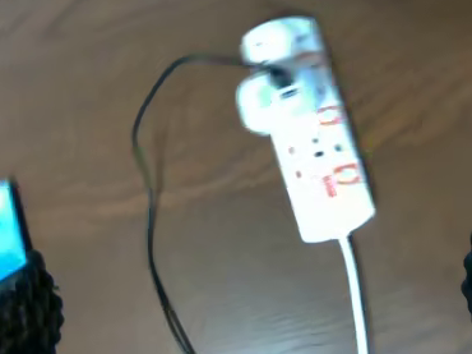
Counting only the direction the gripper points, the white adapter at (269, 93) is ahead of the jaw tips by 25.8 cm.
By my estimate, the socket at (313, 157) is 36.1 cm from the camera.
In the left-right direction, the socket at (313, 157) is displaced from the claw by 5.7 cm to the right.
